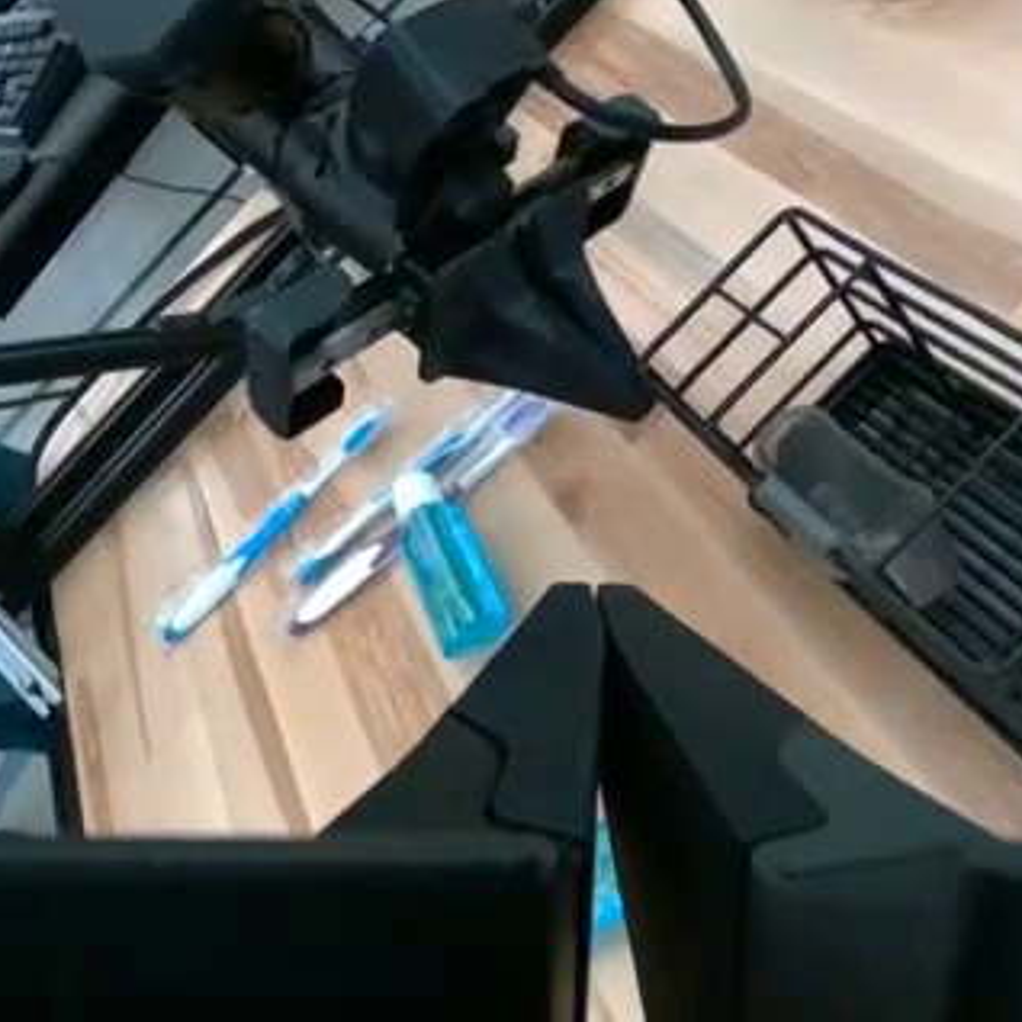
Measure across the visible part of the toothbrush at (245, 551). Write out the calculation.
True size ≈ 18.6 cm
Endpoints: (159, 634), (387, 417)
Apparent size = √((387 - 159)² + (634 - 417)²) = 315 px
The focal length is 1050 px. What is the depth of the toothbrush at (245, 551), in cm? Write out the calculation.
Distance from the camera = focal length × true size / apparent size = 1050 × 18.6 / 315 = 62.0 cm
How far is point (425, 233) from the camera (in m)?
0.34
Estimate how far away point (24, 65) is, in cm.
105.3
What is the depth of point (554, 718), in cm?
7.4
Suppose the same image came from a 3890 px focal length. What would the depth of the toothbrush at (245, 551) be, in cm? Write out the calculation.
Distance from the camera = focal length × true size / apparent size = 3890 × 18.6 / 315 = 229.7 cm
